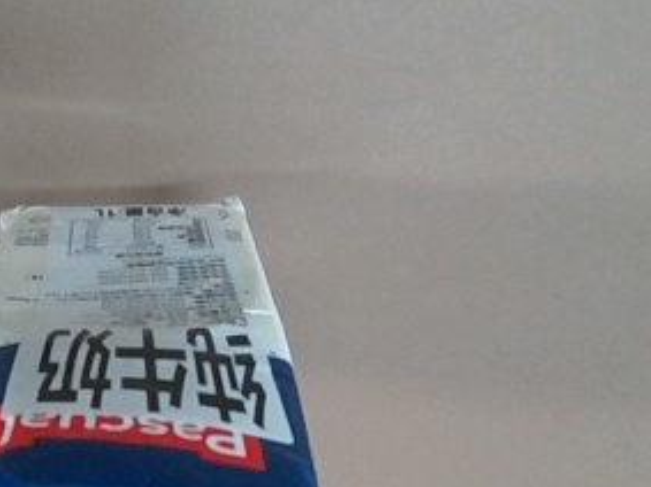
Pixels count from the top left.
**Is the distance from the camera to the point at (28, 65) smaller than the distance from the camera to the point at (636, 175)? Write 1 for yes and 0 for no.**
1

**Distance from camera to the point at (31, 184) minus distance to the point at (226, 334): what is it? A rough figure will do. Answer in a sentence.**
The depth gap between the point at (226, 334) and the farther point at (31, 184) is 5 inches.

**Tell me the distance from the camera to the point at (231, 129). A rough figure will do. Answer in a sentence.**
Measured from the camera, the point at (231, 129) is 13 inches away.

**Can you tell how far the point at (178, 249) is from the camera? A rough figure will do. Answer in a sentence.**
In camera coordinates, the point at (178, 249) has a depth of 9 inches.

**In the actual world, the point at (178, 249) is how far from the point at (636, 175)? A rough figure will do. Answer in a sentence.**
The straight-line distance between the point at (178, 249) and the point at (636, 175) is 8 inches.

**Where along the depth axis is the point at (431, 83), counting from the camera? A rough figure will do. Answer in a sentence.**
From the look of it, the point at (431, 83) is 13 inches from the camera.

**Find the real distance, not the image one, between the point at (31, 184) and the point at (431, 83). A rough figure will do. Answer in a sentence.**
The real-world distance between the point at (31, 184) and the point at (431, 83) is approximately 6 inches.

